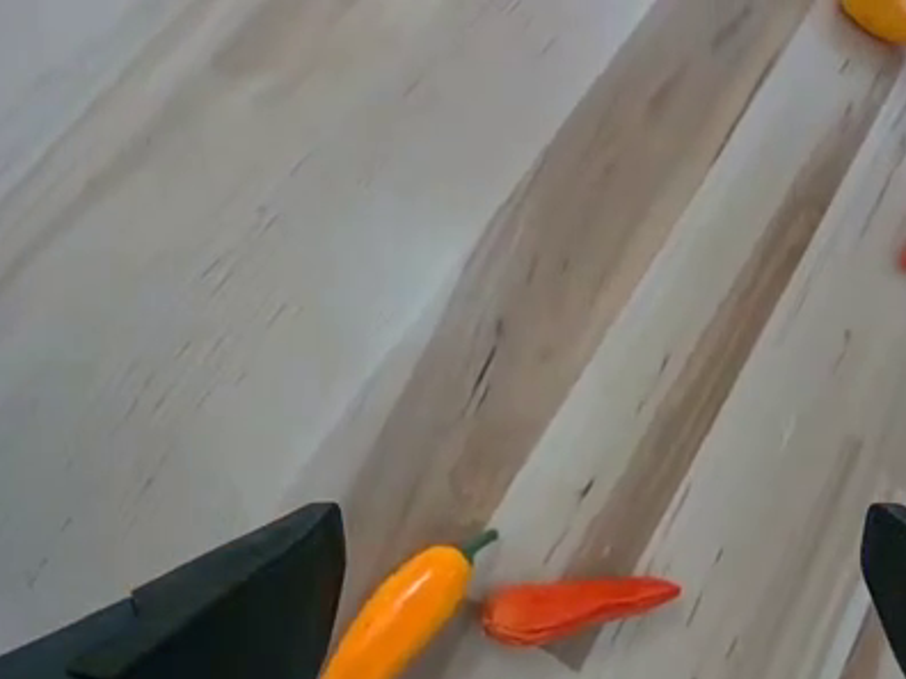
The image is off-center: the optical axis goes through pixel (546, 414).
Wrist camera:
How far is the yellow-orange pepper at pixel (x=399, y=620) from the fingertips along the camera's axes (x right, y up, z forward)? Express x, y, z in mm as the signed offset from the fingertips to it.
-42, -26, 51
